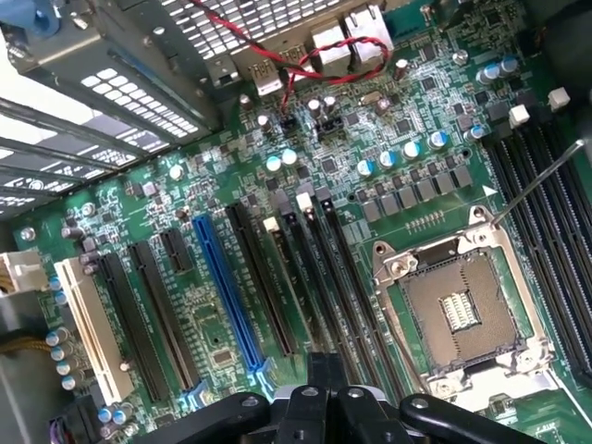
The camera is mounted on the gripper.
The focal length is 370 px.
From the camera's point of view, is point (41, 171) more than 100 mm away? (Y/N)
Y

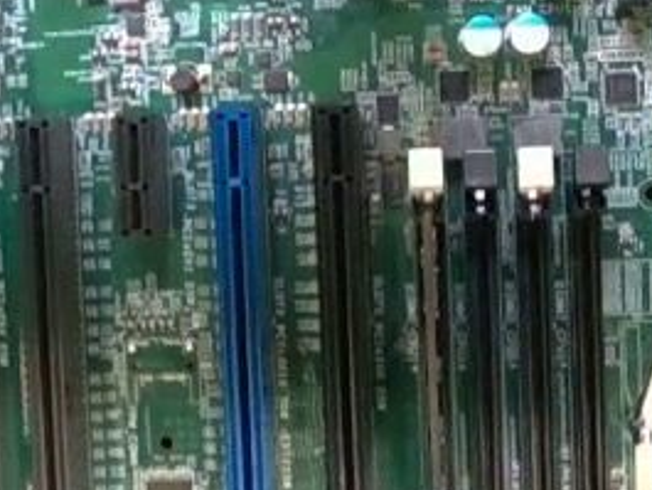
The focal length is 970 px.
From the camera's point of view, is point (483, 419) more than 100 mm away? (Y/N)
Y

